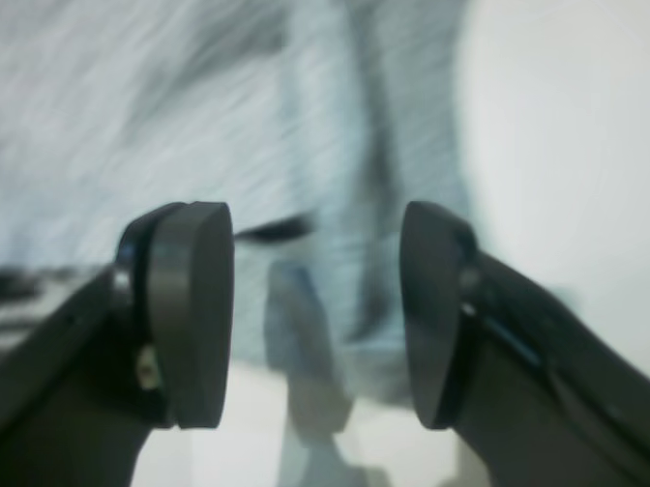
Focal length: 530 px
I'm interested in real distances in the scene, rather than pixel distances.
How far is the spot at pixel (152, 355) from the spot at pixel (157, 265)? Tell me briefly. 1.4cm
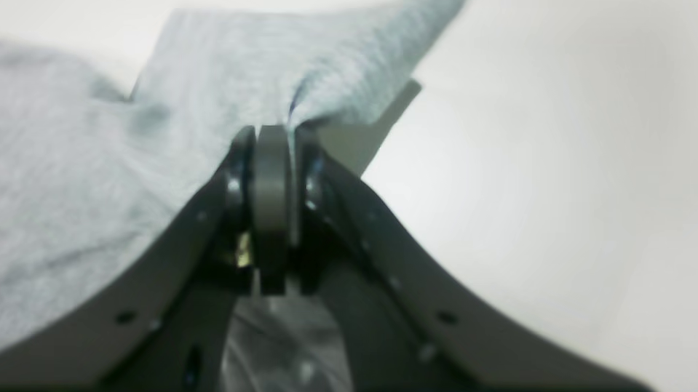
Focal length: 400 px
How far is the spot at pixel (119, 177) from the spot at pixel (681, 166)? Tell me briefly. 25.3cm
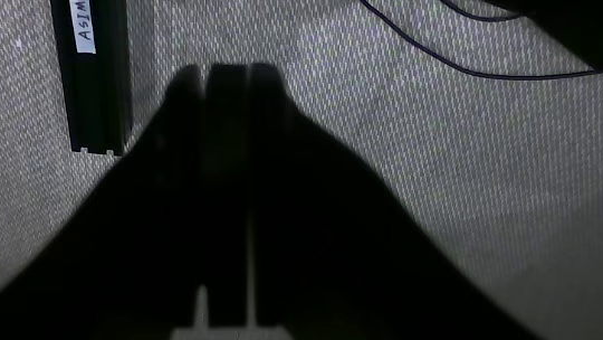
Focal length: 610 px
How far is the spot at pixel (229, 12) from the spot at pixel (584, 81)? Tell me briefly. 39.2cm
